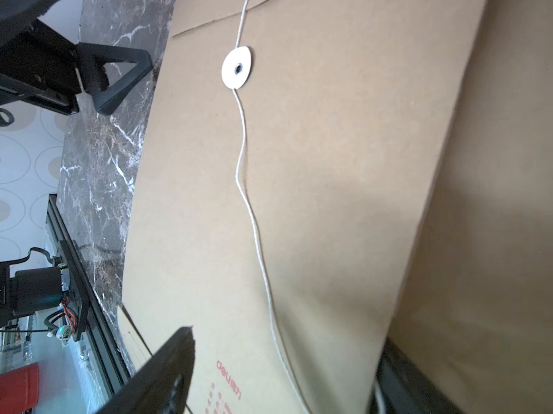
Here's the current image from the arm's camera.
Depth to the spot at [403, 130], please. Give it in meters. 0.084
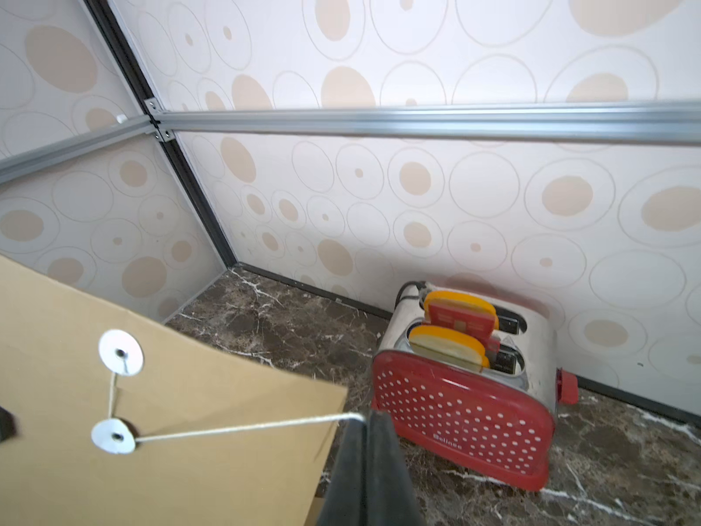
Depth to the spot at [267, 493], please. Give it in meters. 0.178
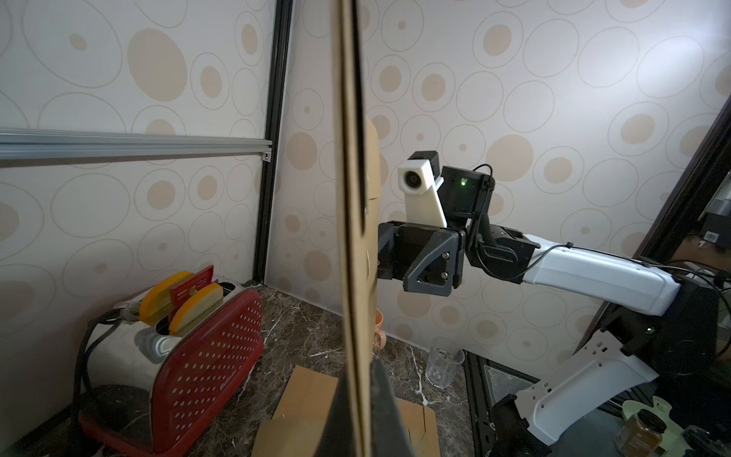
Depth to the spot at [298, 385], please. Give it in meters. 0.566
